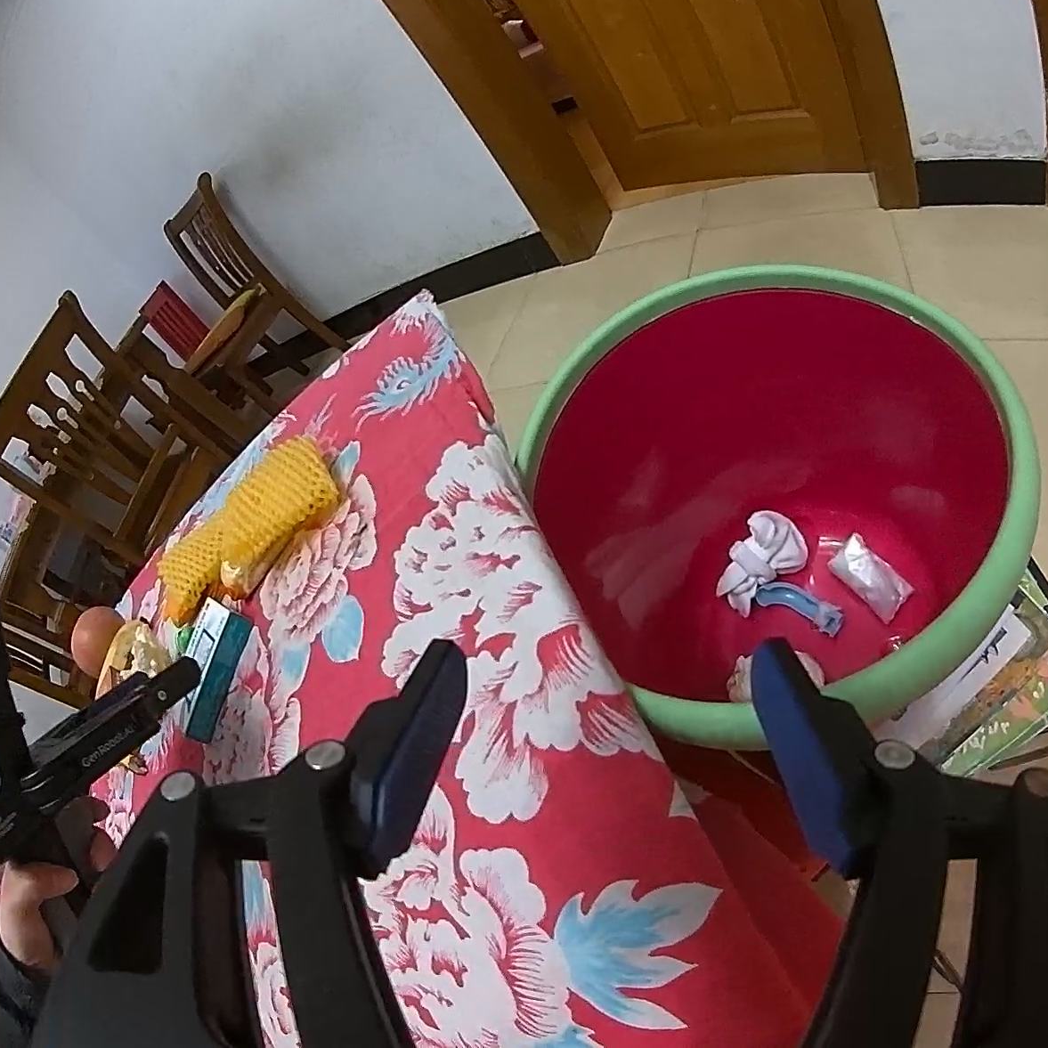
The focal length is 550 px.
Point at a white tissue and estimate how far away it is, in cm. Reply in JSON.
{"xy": [775, 548], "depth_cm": 41.8}
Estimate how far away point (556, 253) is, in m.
1.424
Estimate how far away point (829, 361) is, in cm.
29.8
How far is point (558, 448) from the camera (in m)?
0.295
